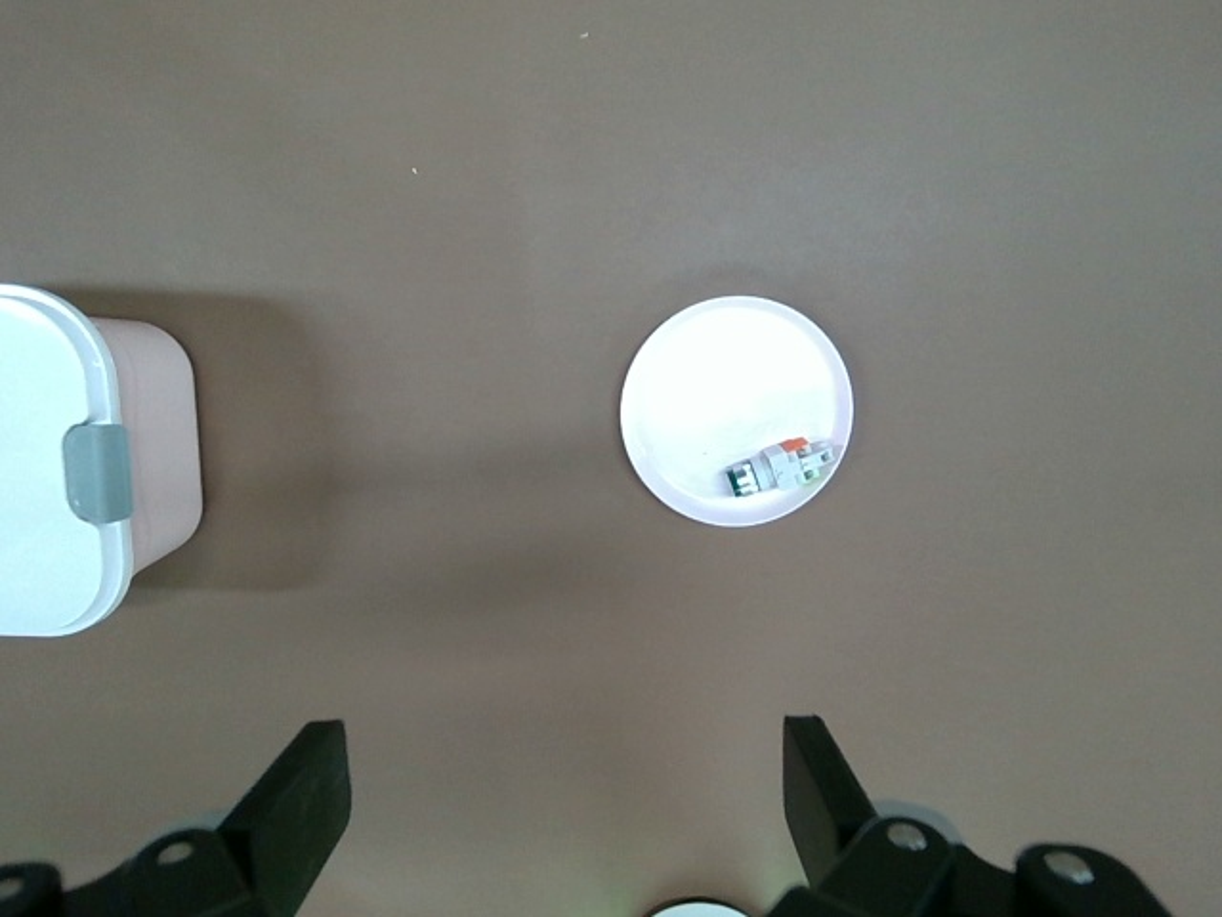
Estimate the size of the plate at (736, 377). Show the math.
Real size ≈ 18.7 cm
Edge pixels: (621, 411), (852, 411)
Size in pixels = 852 − 621 = 231 px
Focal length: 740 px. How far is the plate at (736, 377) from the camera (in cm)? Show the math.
Depth = focal length × real size ÷ size in pixels = 740 × 18.7 ÷ 231 = 59.9 cm
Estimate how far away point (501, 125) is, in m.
0.579
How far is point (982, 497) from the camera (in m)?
0.612
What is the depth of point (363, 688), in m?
0.670
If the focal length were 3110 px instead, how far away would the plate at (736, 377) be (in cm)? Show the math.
Depth = focal length × real size ÷ size in pixels = 3110 × 18.7 ÷ 231 = 251.8 cm
